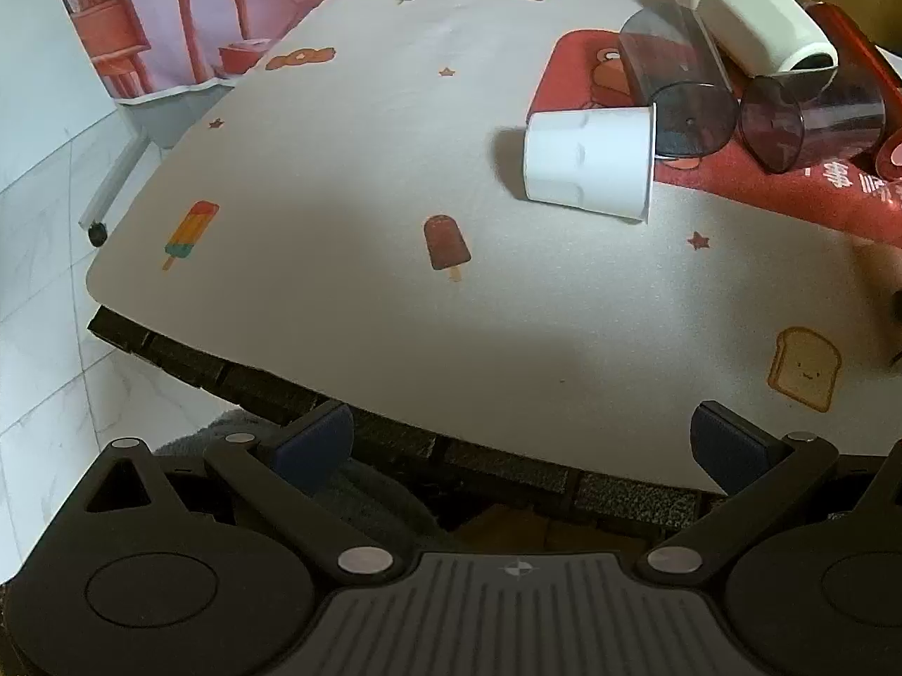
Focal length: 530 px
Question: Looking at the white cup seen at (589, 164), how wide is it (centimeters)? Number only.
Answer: 6.3

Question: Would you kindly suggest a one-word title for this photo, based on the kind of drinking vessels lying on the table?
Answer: Cups

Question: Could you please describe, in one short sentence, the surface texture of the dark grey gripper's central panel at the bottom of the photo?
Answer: It has a row of parallel raised ridges.

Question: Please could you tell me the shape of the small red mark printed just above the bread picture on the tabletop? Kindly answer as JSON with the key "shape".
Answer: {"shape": "star"}

